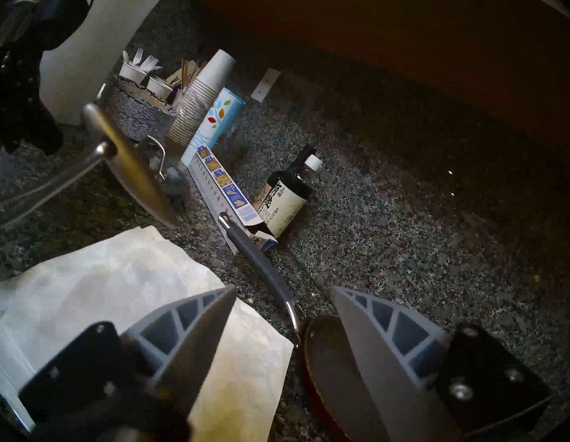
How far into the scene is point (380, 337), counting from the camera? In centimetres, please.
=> approx. 7.8 centimeters
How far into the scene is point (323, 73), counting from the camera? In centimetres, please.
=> approx. 60.9 centimeters
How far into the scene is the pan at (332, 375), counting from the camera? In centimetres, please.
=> approx. 27.6 centimeters
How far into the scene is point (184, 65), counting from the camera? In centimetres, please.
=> approx. 90.9 centimeters
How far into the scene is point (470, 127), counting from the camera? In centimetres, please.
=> approx. 38.2 centimeters
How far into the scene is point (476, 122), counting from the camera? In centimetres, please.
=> approx. 37.8 centimeters
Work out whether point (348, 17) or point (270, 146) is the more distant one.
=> point (270, 146)
